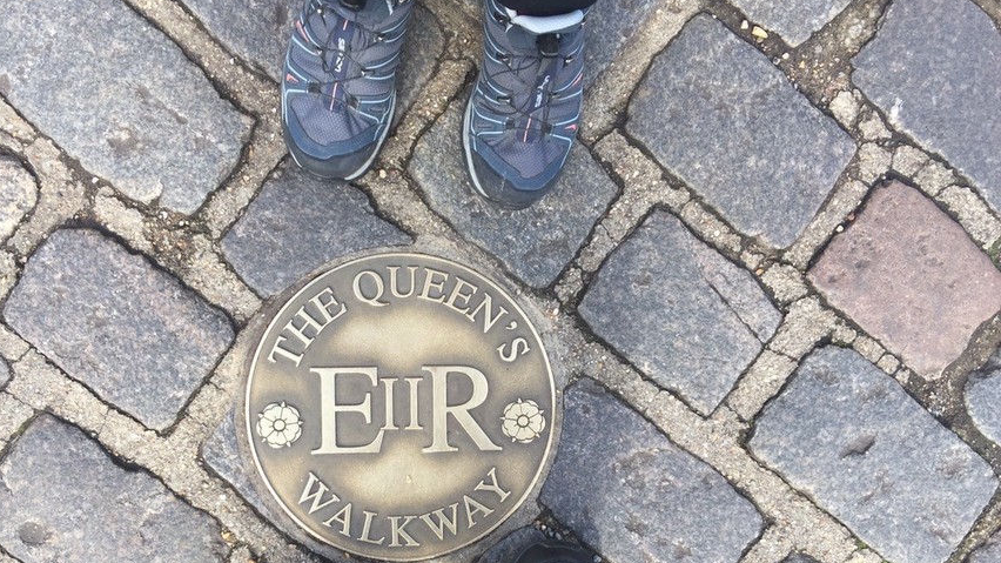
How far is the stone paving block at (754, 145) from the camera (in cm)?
87.0
